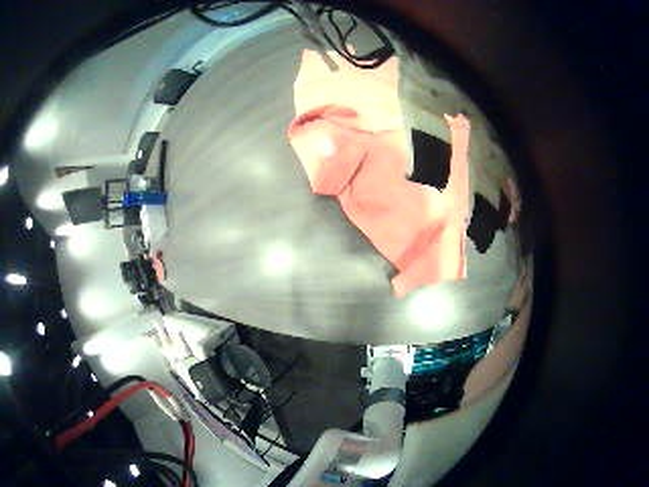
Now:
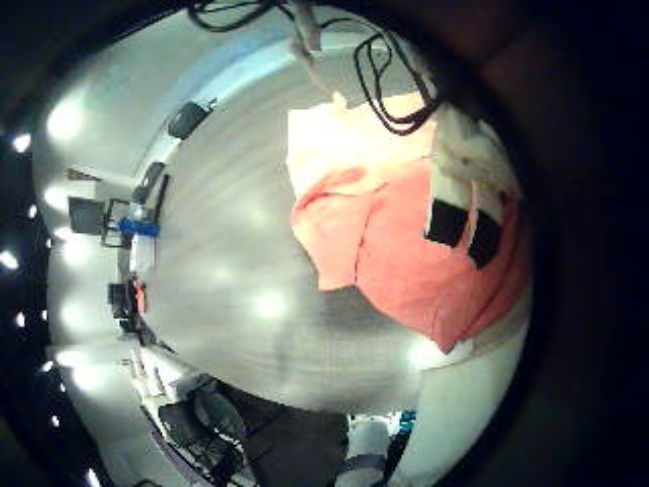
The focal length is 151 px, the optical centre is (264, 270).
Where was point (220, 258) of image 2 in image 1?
[235, 211]
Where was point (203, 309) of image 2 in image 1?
[224, 261]
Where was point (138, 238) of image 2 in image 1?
[147, 208]
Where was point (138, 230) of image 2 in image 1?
[146, 200]
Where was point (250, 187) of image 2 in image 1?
[258, 140]
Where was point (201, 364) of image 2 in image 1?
[227, 312]
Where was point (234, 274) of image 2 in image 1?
[251, 224]
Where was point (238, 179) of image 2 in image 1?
[244, 134]
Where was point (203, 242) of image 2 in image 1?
[216, 199]
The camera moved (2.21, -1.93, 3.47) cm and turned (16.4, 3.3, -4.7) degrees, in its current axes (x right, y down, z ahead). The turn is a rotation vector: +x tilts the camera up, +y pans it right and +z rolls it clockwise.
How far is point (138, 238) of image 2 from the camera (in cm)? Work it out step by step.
In image 1: (147, 208)
Lens distortion: too large to triangulate
Depth ≈ 63.0 cm
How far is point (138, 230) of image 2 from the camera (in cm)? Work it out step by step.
In image 1: (146, 200)
Lens distortion: too large to triangulate
Depth ≈ 60.3 cm
